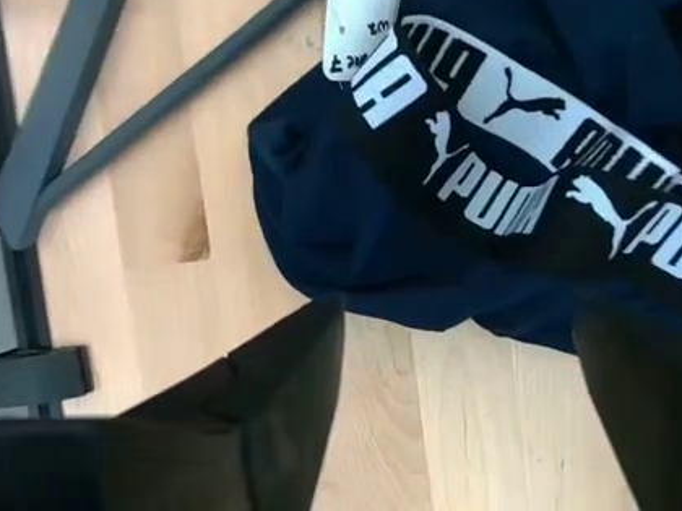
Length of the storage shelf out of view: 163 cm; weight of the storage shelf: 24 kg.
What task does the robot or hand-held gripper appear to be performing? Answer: The gripper appears to be handling a piece of fabric on a wooden surface.
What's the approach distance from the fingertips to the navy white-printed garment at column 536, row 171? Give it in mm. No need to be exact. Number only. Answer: 119
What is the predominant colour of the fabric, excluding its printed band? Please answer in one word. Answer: Navy
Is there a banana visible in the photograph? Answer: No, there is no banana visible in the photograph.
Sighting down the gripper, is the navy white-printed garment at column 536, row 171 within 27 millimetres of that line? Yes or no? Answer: no
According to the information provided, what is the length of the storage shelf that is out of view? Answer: 163 cm
